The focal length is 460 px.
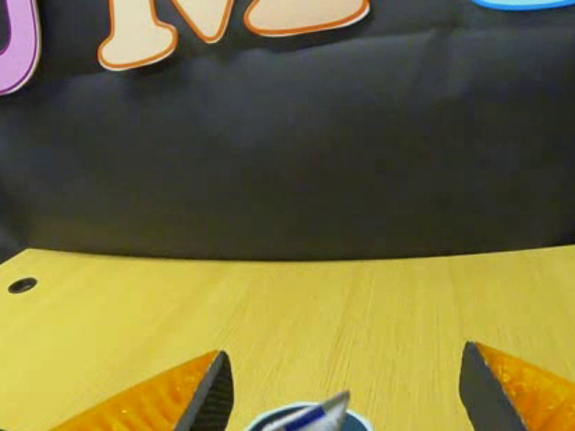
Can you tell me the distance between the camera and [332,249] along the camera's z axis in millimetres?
630

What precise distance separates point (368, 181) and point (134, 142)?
342 millimetres

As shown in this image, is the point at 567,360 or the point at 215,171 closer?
the point at 567,360

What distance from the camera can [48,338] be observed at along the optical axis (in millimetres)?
472

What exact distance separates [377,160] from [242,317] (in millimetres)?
277

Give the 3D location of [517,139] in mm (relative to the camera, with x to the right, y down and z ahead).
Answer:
(293, -106, 507)

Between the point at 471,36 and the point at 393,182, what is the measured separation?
236 mm

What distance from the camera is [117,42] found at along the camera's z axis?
552 mm

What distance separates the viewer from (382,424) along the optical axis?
0.320 metres

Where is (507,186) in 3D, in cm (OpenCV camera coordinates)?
(29.1, -3.8, 53.8)

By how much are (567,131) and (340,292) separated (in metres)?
0.379

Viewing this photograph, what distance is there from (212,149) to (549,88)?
0.458 m

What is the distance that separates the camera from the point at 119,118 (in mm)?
607

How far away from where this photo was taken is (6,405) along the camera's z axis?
34.6 cm

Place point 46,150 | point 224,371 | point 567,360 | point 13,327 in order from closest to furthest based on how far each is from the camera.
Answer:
point 224,371, point 567,360, point 13,327, point 46,150

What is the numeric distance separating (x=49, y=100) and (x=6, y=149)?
158mm

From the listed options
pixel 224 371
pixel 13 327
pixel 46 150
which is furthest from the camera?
pixel 46 150

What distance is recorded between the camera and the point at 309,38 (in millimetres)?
509

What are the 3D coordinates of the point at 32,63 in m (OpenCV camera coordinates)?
(-0.410, -0.253, 0.579)

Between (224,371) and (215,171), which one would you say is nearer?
(224,371)

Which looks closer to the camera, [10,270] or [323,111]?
[323,111]

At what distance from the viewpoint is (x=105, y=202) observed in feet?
2.233

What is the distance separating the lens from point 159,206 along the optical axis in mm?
660
